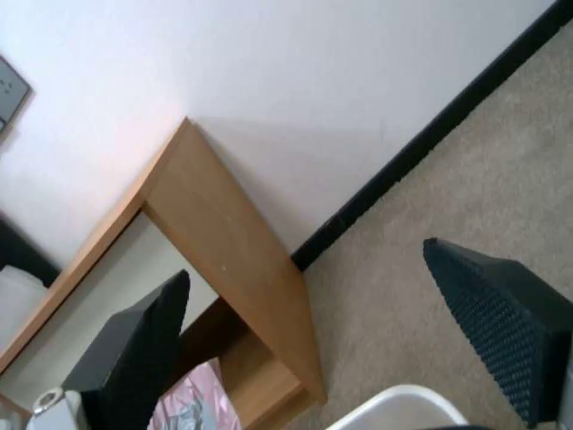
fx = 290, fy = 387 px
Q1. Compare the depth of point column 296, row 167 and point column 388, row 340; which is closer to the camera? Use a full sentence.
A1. Between point column 296, row 167 and point column 388, row 340, the lens is nearest to point column 388, row 340.

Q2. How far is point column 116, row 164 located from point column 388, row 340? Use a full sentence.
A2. The distance from point column 116, row 164 to point column 388, row 340 is 26.5 in.

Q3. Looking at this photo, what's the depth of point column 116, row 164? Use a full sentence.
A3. Point column 116, row 164 appears at a camera distance of 27.0 in.

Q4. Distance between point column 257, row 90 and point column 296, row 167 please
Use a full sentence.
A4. Point column 257, row 90 and point column 296, row 167 are 6.8 in apart.

